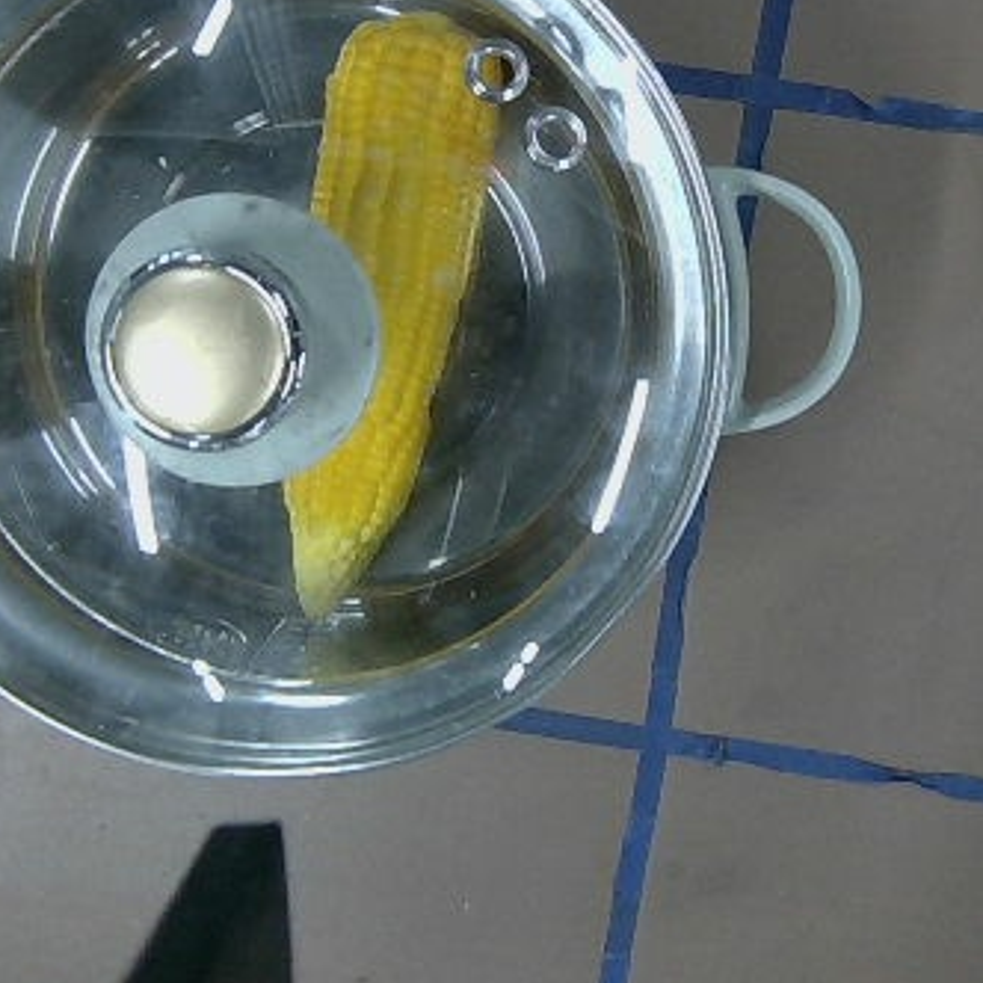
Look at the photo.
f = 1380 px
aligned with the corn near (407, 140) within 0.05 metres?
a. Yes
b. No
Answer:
b. No
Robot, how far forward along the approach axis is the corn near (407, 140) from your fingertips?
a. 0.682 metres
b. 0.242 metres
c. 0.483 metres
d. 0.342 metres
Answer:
b. 0.242 metres
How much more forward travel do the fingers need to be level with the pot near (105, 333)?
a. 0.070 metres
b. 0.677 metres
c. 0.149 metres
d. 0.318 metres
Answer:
c. 0.149 metres
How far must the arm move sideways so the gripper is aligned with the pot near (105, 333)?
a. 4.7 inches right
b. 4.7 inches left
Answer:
b. 4.7 inches left
